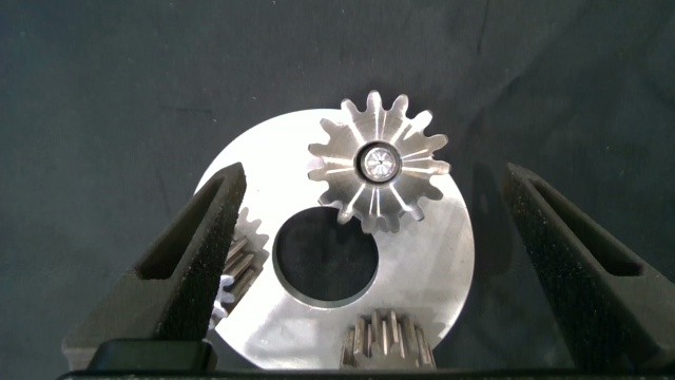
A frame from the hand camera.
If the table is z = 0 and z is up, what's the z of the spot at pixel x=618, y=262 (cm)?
7.4 cm

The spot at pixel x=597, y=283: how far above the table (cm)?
8.1 cm

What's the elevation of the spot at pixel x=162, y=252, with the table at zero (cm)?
8.1 cm

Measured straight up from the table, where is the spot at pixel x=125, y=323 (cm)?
10.1 cm

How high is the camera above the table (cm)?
15.8 cm

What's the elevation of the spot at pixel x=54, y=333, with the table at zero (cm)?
0.0 cm

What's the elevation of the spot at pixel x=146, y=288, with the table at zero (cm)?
9.3 cm

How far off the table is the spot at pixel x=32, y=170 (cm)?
0.0 cm

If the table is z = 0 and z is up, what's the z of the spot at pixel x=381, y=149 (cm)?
4.2 cm

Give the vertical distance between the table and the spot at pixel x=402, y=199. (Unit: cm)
4.1 cm

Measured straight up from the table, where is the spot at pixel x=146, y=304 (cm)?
9.6 cm

